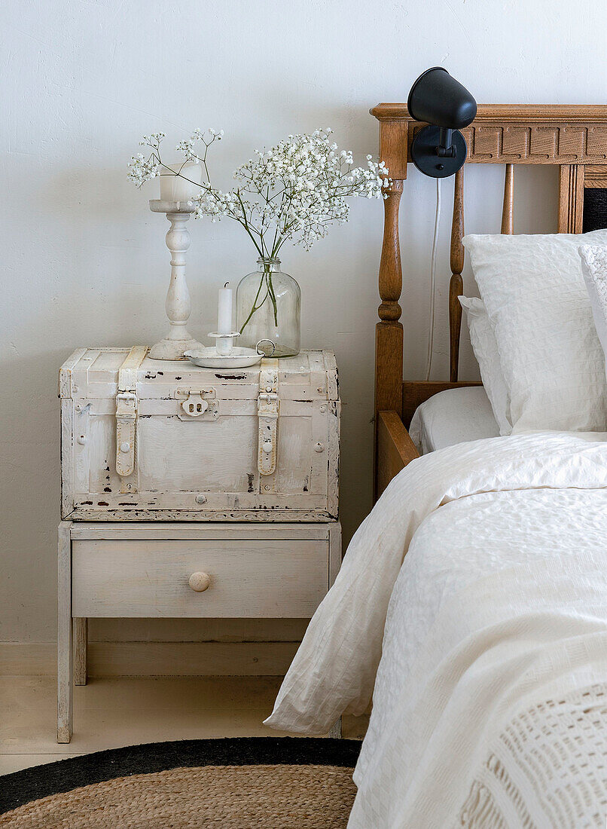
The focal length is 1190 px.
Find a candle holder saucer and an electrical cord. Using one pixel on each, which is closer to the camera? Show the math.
Candle holder saucer: pixel (227, 359), depth: about 197.3 cm
Electrical cord: pixel (432, 281), depth: about 222.1 cm
Comparison: 197.3 < 222.1
Answer: candle holder saucer
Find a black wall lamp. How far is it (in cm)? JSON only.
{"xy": [442, 120], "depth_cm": 194.7}
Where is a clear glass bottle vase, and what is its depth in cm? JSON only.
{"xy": [269, 309], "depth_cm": 207.6}
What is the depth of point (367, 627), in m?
1.67
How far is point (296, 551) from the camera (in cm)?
197.3
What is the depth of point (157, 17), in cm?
211.3
